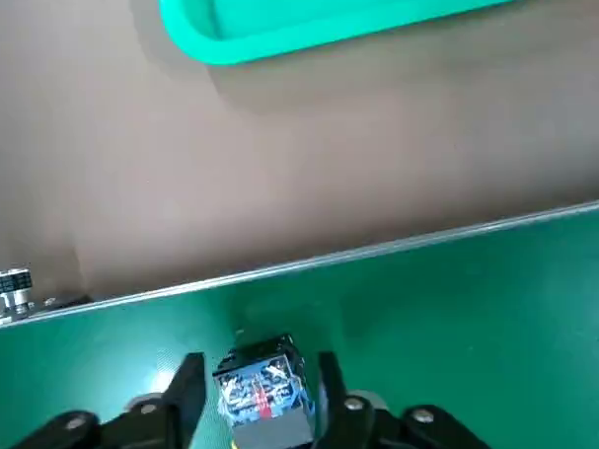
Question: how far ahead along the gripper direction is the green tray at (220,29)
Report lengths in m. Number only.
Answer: 0.111

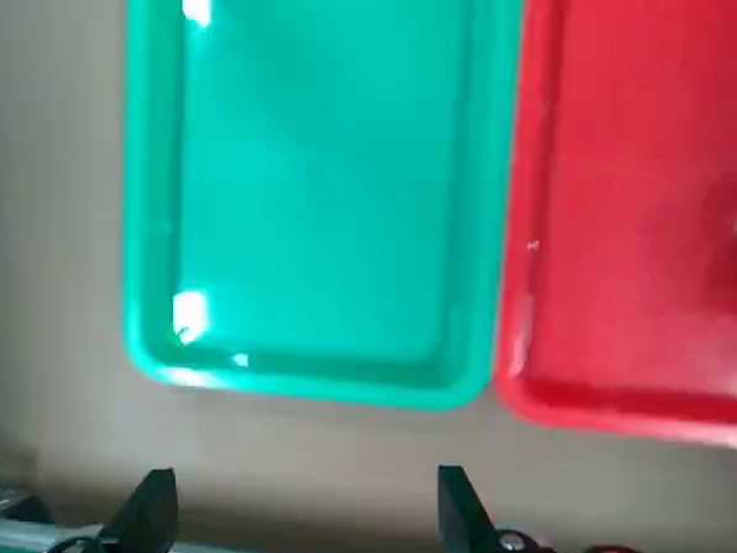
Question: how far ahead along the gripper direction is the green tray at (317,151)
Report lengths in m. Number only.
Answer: 0.211

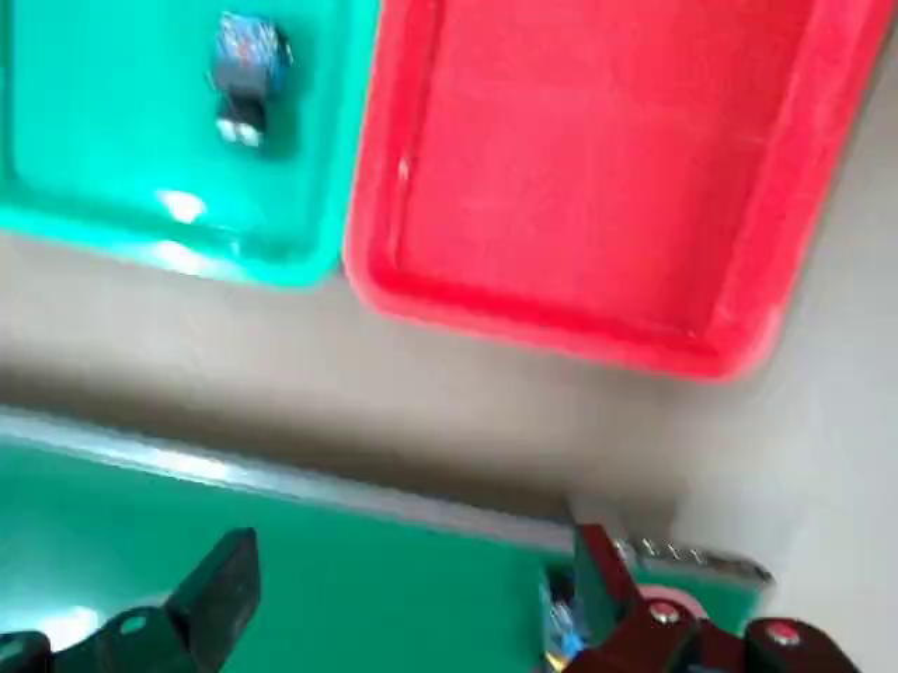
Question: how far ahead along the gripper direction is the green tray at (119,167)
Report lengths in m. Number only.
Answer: 0.215

